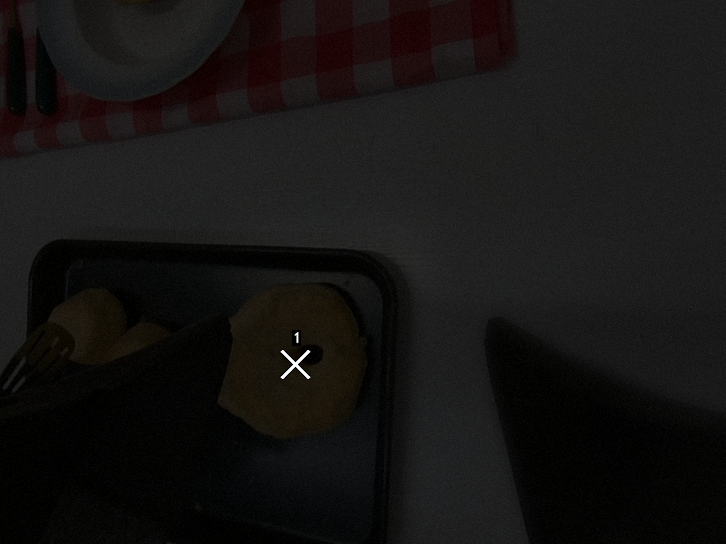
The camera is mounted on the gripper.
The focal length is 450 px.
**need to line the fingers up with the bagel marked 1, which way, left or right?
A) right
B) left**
B)

